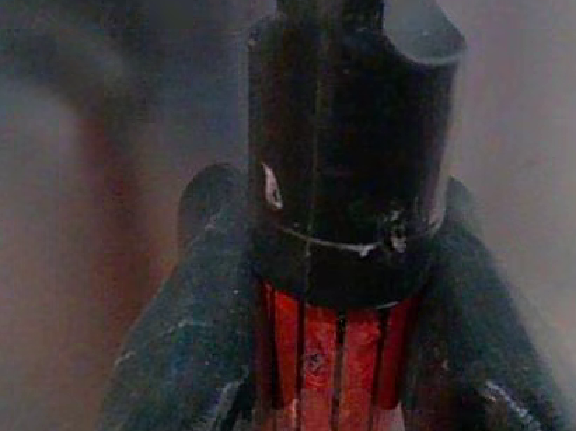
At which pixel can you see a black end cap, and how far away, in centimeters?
(346, 171), 5.7 centimeters

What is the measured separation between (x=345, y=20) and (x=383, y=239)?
23mm

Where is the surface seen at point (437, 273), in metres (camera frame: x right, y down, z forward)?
(0.019, 0.007, 0.071)

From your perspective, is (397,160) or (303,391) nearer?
(397,160)

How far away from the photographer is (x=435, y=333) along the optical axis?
67 mm

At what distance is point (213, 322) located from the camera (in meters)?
0.06

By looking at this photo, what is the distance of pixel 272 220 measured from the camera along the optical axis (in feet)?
0.21

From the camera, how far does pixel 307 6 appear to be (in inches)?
2.14

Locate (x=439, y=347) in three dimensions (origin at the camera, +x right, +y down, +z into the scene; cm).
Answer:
(1.7, 1.5, 6.5)

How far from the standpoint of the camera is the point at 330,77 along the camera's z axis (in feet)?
0.18

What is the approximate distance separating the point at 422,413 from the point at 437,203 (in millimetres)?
25

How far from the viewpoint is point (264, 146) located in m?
0.06

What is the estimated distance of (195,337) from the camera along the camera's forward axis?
61 mm

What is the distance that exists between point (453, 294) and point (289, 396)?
0.03 meters

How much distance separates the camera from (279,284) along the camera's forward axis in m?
0.07

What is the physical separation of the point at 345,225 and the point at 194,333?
0.02 m
